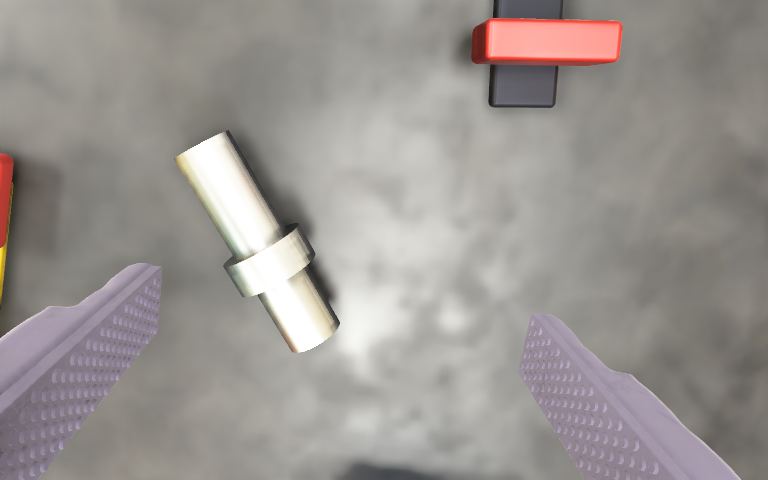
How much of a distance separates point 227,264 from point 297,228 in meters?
0.040

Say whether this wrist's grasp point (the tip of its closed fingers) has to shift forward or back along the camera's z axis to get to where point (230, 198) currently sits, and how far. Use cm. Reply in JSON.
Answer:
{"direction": "forward", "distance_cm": 7.3}

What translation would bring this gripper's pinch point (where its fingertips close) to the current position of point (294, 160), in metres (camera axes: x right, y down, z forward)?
(-0.035, -0.072, 0.107)

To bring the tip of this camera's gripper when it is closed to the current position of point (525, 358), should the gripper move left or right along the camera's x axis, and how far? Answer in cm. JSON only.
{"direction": "right", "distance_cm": 6.3}

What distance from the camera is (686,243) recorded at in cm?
33.8

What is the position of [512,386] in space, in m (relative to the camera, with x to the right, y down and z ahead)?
(0.078, 0.089, 0.353)

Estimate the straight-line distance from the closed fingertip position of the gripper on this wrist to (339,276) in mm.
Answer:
125

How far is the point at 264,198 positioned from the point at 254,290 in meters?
0.046

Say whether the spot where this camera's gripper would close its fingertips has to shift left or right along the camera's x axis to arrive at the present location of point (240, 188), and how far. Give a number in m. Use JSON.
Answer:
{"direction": "left", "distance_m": 0.056}

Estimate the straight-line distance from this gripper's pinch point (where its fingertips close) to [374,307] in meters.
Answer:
0.130

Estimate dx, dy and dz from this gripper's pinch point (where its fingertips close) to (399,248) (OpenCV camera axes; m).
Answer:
(0.022, -0.024, 0.122)

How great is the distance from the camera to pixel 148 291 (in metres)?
0.182

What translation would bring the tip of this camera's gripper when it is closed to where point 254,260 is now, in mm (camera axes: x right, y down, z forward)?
(-49, -19, 73)

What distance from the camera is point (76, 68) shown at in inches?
11.62

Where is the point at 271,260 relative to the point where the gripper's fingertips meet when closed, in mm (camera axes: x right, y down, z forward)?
(-41, -19, 75)

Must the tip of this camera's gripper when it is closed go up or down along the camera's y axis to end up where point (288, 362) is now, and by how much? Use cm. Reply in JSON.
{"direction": "down", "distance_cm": 4.3}

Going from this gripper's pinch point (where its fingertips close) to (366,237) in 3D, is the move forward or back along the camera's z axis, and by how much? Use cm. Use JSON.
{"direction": "forward", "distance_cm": 11.9}

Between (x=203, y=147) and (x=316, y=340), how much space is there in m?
0.110

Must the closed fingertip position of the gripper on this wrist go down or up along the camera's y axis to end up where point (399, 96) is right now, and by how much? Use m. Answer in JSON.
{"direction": "up", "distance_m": 0.105}

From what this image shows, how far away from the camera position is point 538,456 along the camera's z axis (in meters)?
0.365
